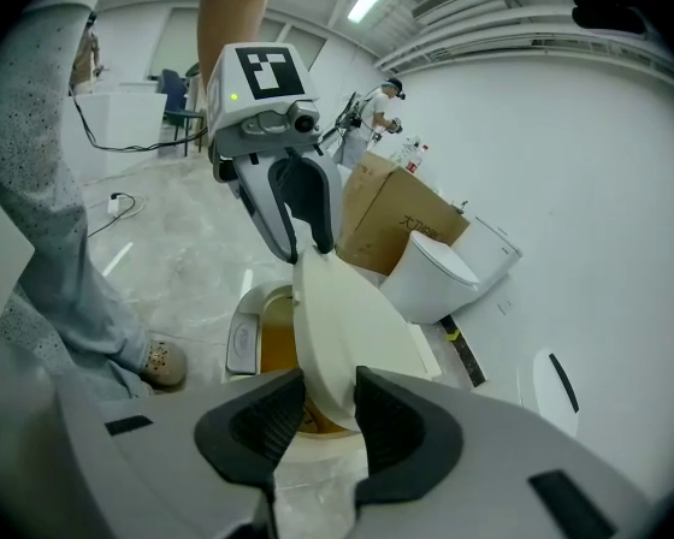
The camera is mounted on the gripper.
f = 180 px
Pixel [167, 250] is at a depth of 62.0 cm.
Seen from the camera, pixel [443, 272] lies at a depth of 79.6 cm.
A straight line from pixel [293, 171] to pixel [364, 218] would be 91.8 cm long.
From the viewpoint of this photo, pixel [417, 388] is 7.4 cm away.
